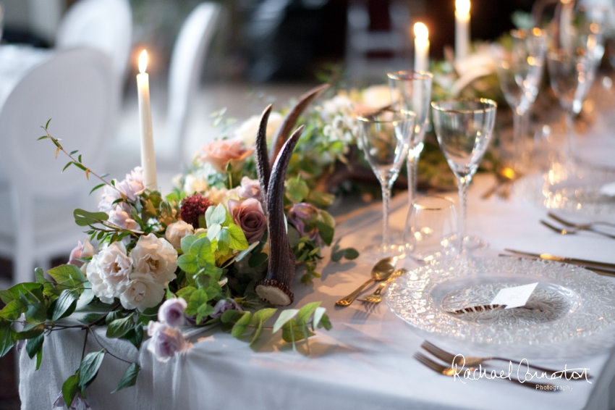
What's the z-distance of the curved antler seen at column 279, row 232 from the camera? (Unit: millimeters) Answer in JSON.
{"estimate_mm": 1149}

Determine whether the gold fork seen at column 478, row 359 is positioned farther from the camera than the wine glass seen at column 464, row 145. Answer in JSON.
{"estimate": false}

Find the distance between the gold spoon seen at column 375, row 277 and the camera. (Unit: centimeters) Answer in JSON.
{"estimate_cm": 126.7}

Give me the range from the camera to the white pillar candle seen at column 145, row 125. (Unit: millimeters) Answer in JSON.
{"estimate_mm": 1202}

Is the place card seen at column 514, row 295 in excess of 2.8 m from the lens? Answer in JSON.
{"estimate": false}

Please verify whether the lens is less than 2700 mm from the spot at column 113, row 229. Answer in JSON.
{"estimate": true}

